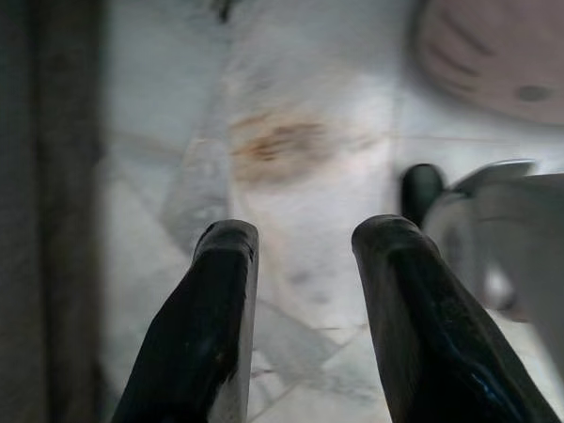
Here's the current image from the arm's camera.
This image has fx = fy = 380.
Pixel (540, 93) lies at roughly 0.417 meters from the camera.
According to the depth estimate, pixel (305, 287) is 0.627 meters from the camera.
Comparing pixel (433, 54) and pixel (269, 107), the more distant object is pixel (269, 107).
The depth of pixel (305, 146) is 0.601 meters.
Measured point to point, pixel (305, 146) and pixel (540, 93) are 0.310 meters apart.
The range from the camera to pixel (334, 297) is 0.623 meters.
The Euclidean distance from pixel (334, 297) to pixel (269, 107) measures 0.323 meters.
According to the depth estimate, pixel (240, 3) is 0.587 meters from the camera.
